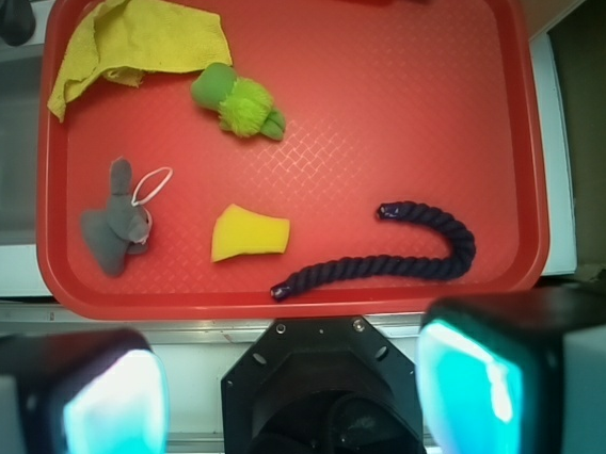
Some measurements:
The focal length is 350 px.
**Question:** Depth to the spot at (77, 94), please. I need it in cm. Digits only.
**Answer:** 26

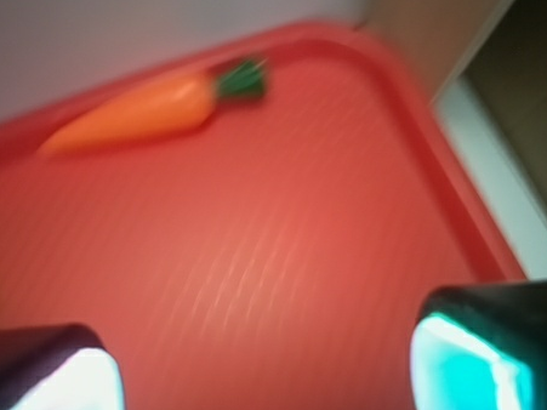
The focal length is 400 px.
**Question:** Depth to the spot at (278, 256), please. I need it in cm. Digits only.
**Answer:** 19

